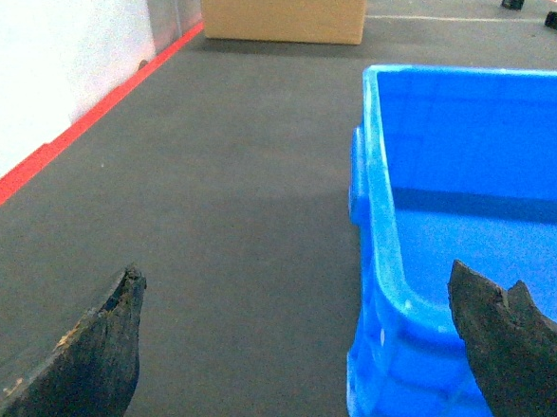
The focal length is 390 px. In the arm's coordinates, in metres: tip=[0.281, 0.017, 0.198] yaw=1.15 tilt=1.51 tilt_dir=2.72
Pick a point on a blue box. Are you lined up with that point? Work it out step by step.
Blue box: at (455, 149)
Going straight down, the gripper lands: below the image
Gap right in the image ≈ 0.218 m
Gap up in the image ≈ 0.335 m
Image right, in the arm's axes = (cos(yaw), sin(yaw)) = (cos(1.15), sin(1.15)) = (0.408, 0.913)
Image up, in the arm's axes = (-sin(yaw), cos(yaw)) = (-0.913, 0.408)
Move = gap right × image right + gap up × image up = 0.218 × (0.408, 0.913) + 0.335 × (-0.913, 0.408) = (-0.217, 0.336) m
New position = tip + move = (0.281, 0.017) + (-0.217, 0.336) = (0.064, 0.353) m
Distance to move = √((-0.217)² + 0.336²) = 0.400 m
Lined up (within 0.02 m)? 0.400 ≥ 0.02, so no
